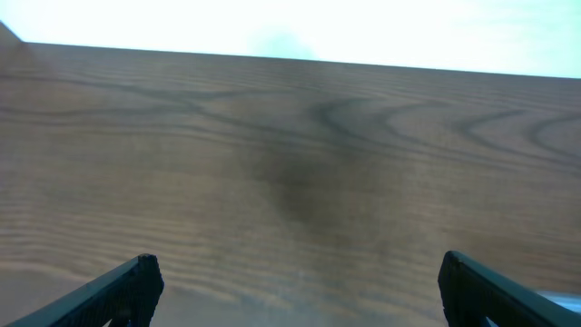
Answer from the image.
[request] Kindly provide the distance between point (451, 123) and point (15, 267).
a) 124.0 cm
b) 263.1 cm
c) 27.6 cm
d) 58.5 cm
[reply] d
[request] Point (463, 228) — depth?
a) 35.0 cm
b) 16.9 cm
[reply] a
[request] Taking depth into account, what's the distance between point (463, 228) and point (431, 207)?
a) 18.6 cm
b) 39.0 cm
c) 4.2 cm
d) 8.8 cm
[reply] c
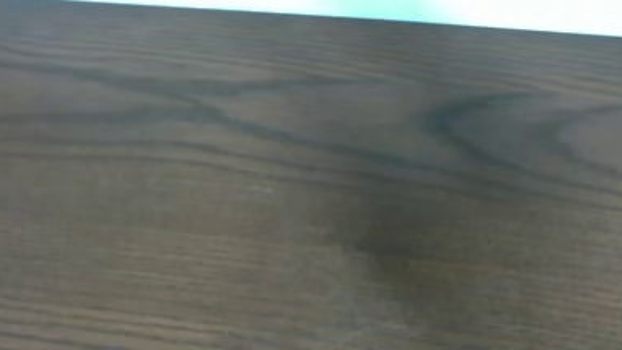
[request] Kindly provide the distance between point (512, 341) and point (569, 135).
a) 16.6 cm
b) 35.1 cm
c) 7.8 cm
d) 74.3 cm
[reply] a
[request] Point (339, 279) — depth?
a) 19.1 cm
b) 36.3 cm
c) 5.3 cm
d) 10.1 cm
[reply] b
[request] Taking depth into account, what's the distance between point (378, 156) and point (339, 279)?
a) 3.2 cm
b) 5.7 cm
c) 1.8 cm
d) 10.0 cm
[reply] d
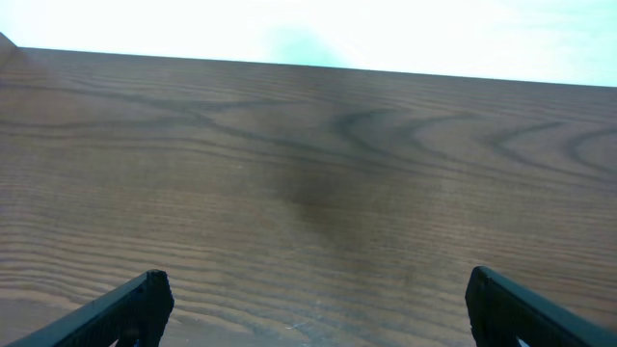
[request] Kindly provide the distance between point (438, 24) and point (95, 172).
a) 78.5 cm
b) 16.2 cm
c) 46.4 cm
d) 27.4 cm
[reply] c
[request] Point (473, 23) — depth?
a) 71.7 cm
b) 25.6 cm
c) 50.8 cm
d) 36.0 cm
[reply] d
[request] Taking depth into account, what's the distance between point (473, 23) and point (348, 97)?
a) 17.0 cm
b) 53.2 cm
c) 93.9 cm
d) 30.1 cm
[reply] a
